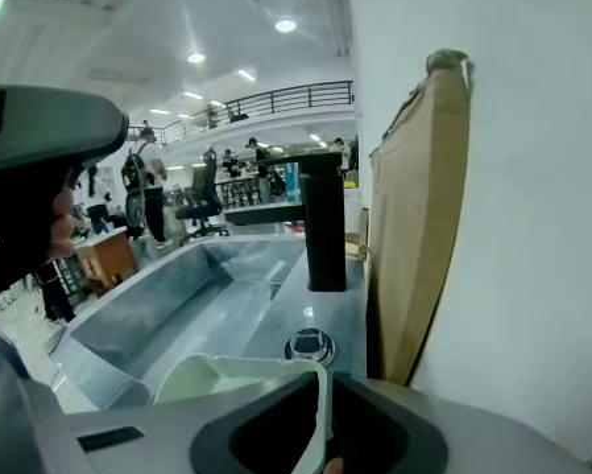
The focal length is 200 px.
the spot at pixel [325, 295] camera distance (centimetres)	25.4
the spot at pixel [305, 167] camera distance (centimetres)	21.5
the spot at pixel [447, 390] camera distance (centimetres)	5.7
the spot at pixel [186, 334] camera distance (centimetres)	37.7
the spot at pixel [164, 287] camera distance (centimetres)	44.1
